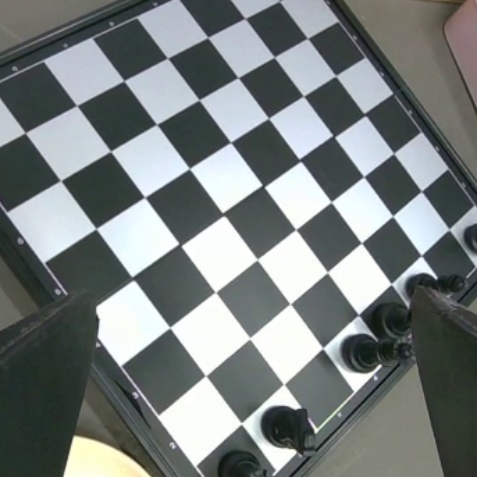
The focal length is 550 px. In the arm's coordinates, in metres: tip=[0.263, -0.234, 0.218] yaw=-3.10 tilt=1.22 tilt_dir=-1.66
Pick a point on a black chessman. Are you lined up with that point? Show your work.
Black chessman: pixel (288, 429)
Spot straight below the gripper: (149, 361)
Gap right in the image ≈ 0.079 m
Gap up in the image ≈ -0.036 m
Image right, in the arm's axes = (cos(yaw), sin(yaw)) = (cos(-3.10), sin(-3.10)) = (-0.999, -0.042)
Image up, in the arm's axes = (-sin(yaw), cos(yaw)) = (0.042, -0.999)
Move = gap right × image right + gap up × image up = 0.079 × (-0.999, -0.042) + (-0.036) × (0.042, -0.999) = (-0.080, 0.033) m
Target = tip + move = (0.263, -0.234) + (-0.080, 0.033) = (0.183, -0.201) m
Length of the move = √((-0.080)² + 0.033²) = 0.087 m
Lined up (within 0.02 m)? 0.087 ≥ 0.02, so no
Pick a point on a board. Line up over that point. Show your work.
Board: pixel (205, 156)
Spot straight below the gripper: (149, 361)
Gap right in the image ≈ 0.026 m
Gap up in the image ≈ 0.130 m
Image right, in the arm's axes = (cos(yaw), sin(yaw)) = (cos(-3.10), sin(-3.10)) = (-0.999, -0.042)
Image up, in the arm's axes = (-sin(yaw), cos(yaw)) = (0.042, -0.999)
Move = gap right × image right + gap up × image up = 0.026 × (-0.999, -0.042) + 0.130 × (0.042, -0.999) = (-0.021, -0.131) m
Target = tip + move = (0.263, -0.234) + (-0.021, -0.131) = (0.242, -0.365) m
Length of the move = √((-0.021)² + (-0.131)²) = 0.133 m
Lined up already (within 0.02 m)? 0.133 ≥ 0.02, so no
